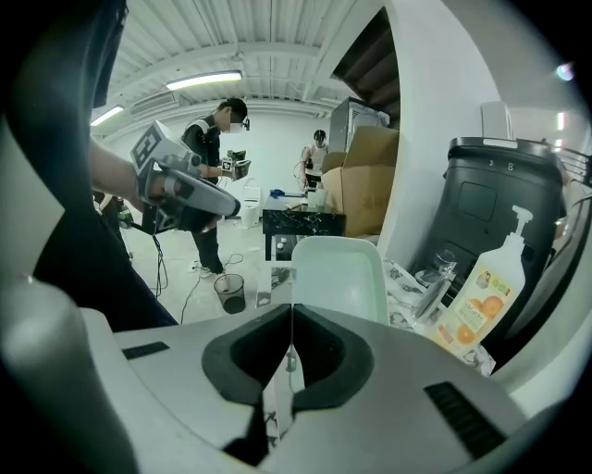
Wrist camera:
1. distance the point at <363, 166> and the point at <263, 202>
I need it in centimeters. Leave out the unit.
274.8
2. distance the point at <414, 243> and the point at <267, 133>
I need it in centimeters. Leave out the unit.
332.4
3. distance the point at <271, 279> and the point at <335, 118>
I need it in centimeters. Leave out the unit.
200.9
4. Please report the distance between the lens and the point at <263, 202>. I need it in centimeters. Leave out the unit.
321.6
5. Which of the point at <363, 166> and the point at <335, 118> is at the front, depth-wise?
point at <363, 166>
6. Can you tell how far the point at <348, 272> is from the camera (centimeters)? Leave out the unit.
12.0
